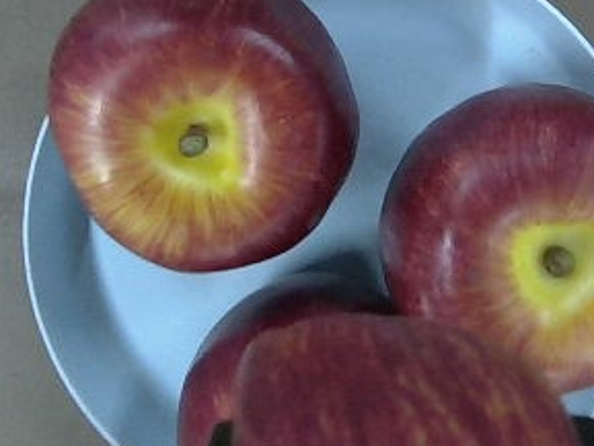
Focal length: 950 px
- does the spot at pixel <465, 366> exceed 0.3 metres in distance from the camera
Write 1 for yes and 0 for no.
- 0
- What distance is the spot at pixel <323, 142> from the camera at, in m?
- about 0.222 metres
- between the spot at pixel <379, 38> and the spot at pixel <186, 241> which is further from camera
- the spot at pixel <379, 38>
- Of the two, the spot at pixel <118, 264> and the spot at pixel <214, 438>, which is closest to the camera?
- the spot at pixel <214, 438>
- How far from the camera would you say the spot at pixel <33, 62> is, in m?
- about 0.288 metres
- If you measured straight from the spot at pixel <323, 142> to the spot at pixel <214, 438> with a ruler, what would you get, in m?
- about 0.089 metres
